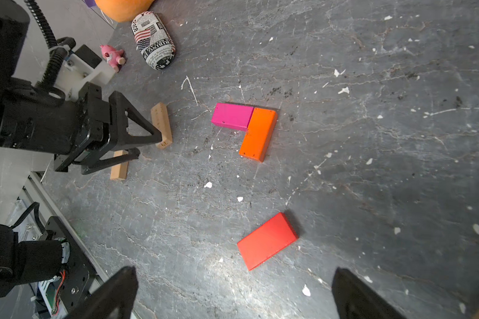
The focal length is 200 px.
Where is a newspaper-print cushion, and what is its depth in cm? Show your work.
Position in the image: (153, 44)
Opposite edges: (137, 49), (168, 32)
Span in pixels = √((168 - 137)² + (49 - 32)²) = 35 px
Real span ≈ 6.6 cm
Distance from the camera = focal length · real span / span in pixels = 200 · 6.6 / 35 = 37.7 cm
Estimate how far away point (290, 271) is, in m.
0.208
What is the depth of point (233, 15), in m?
0.343
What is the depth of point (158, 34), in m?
0.385
